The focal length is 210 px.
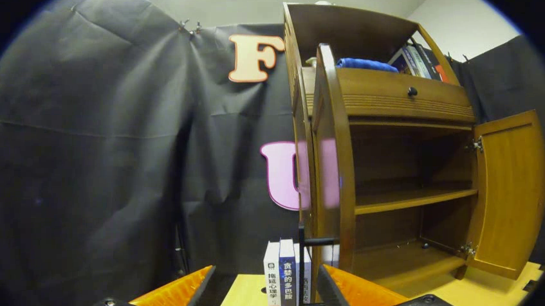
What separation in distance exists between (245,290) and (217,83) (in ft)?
2.955

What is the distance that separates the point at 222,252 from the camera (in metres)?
0.641

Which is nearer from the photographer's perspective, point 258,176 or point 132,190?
point 132,190

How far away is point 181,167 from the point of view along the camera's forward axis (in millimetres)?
637

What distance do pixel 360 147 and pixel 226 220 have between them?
1.887 feet

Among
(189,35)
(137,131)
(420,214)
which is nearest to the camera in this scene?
(137,131)

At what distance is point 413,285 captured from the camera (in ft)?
1.102

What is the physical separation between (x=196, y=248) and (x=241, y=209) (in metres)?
0.235

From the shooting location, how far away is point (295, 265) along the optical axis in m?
0.365

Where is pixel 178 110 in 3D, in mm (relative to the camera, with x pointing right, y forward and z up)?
(-313, 632, 168)

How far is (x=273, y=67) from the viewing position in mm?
840

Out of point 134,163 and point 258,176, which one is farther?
point 258,176

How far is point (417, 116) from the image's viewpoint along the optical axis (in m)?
0.393

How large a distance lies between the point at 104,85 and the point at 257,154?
592 mm

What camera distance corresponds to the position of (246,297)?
0.492m

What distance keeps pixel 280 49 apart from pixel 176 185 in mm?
802

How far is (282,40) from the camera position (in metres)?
0.879

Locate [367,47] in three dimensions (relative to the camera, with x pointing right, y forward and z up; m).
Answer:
(0.407, 0.717, 0.534)

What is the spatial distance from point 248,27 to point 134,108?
76.0 cm

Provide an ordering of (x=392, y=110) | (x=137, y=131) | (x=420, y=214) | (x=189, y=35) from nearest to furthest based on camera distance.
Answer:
(x=392, y=110) → (x=137, y=131) → (x=420, y=214) → (x=189, y=35)

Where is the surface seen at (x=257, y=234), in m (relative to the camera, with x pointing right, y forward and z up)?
(-0.055, 0.714, -0.348)

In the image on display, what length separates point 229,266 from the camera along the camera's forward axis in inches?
25.18

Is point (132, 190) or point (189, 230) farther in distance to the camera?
point (189, 230)
